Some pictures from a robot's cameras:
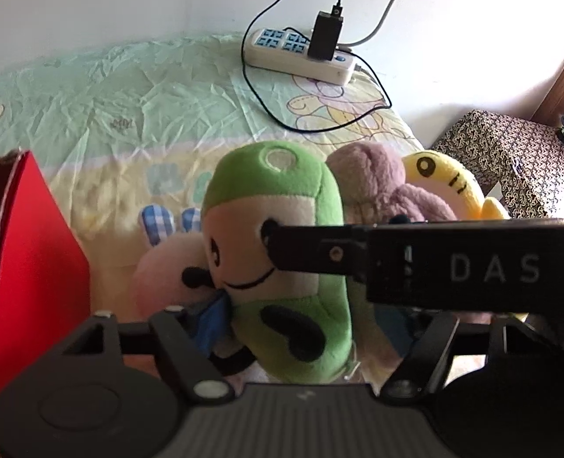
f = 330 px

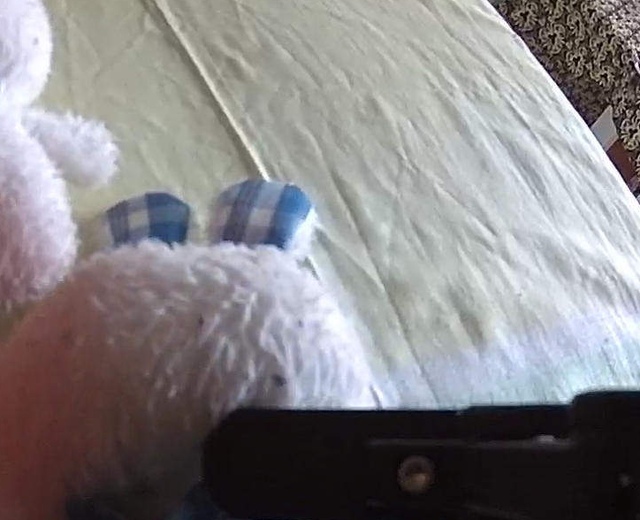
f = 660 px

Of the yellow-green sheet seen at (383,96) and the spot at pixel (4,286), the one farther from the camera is the yellow-green sheet seen at (383,96).
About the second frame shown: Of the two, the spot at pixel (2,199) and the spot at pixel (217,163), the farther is the spot at pixel (217,163).
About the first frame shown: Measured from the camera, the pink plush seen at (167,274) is 0.178 m away.
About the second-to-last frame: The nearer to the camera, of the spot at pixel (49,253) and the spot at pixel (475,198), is the spot at pixel (49,253).
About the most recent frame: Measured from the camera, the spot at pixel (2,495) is 0.145 m away.
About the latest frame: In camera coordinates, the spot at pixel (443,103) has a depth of 0.301 m.
